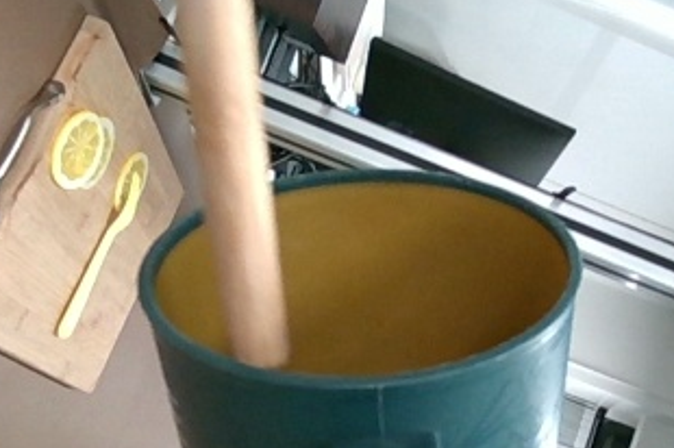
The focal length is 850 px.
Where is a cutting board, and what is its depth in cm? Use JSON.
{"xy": [55, 238], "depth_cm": 64.7}
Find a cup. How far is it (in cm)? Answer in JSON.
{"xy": [379, 444], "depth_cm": 12.7}
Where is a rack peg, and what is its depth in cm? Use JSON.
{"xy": [227, 96], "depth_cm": 11.3}
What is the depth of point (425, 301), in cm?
19.5
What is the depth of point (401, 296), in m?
0.195
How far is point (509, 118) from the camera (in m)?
1.230
